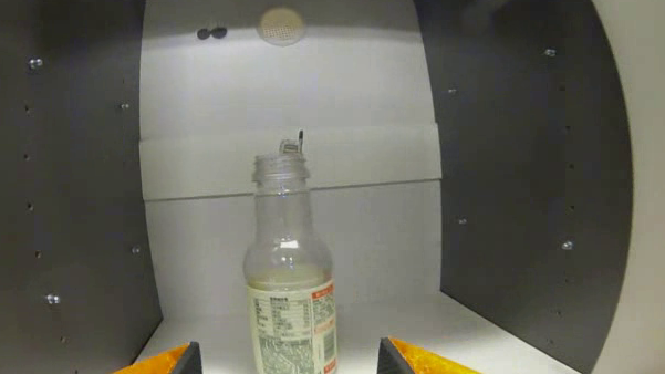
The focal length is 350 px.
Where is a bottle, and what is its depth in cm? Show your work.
Location: (287, 267)
Endpoints: (242, 268), (331, 257)
Span in pixels = √((331 − 242)² + (268 − 257)²) = 90 px
Real span ≈ 2.6 cm
Distance from the camera = focal length × real span / span in pixels = 350 × 2.6 / 90 = 10.1 cm
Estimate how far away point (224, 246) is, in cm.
17.3
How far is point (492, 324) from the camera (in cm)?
13.8
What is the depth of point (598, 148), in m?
0.082
